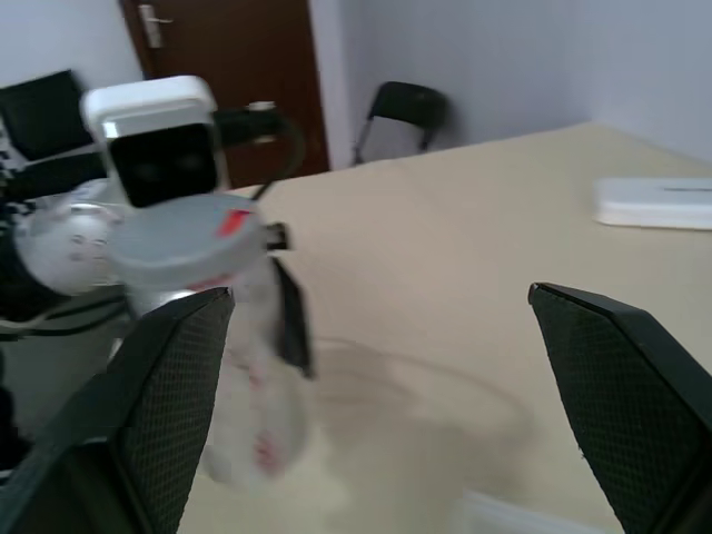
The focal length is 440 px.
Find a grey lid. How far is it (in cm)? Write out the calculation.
Location: (196, 238)
Edges: (111, 261), (260, 222)
Apparent span = √((260 − 111)² + (261 − 222)²) = 154 px
Real span ≈ 5.4 cm
Depth = focal length × real span / apparent span = 440 × 5.4 / 154 = 15.4 cm
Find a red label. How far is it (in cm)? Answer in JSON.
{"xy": [234, 221], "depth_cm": 15.8}
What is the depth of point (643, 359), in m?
0.064
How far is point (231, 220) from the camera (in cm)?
15.8
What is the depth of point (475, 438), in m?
0.279
